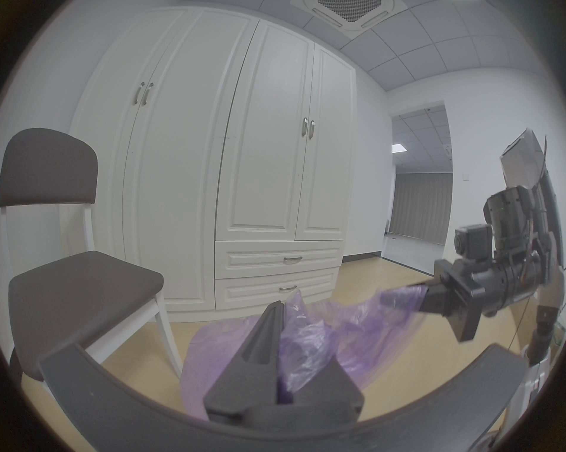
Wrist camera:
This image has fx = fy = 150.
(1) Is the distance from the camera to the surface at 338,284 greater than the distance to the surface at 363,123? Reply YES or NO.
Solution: NO
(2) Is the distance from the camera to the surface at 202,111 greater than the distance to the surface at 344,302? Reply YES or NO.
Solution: NO
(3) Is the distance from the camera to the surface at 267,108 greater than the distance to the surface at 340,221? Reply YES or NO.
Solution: NO
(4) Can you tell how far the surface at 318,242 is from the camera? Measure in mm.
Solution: 877
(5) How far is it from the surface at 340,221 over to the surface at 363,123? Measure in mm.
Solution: 1647
